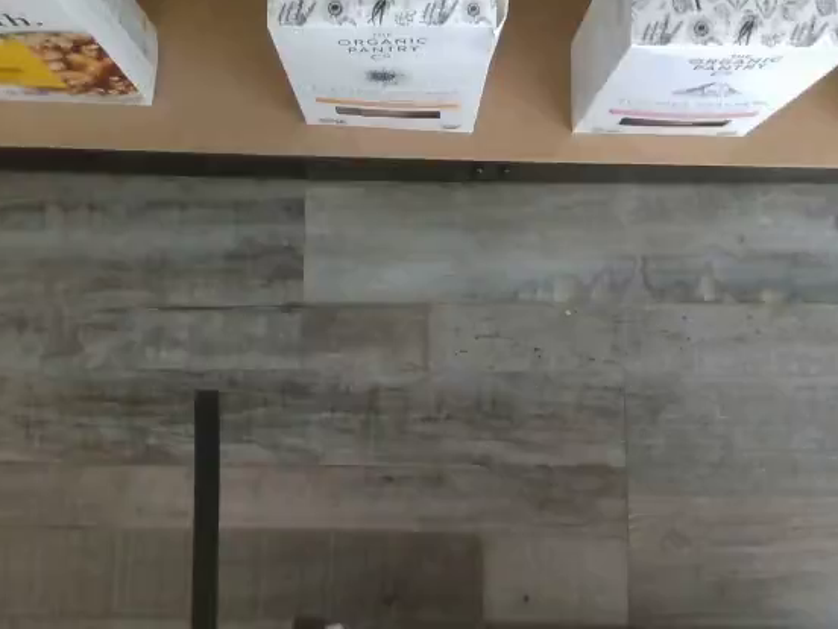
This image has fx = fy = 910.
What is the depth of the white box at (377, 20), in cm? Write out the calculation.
Physical span ≈ 12.1 cm
Edges: (267, 17), (501, 24)
Span in the image = sqrt((501 - 267)^2 + (24 - 17)^2) = 234 px
Distance = focal length * physical span / span in the image = 910 * 12.1 / 234 = 47.1 cm
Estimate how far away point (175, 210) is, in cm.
72.0
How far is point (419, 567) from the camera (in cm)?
68.2
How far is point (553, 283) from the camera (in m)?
0.707
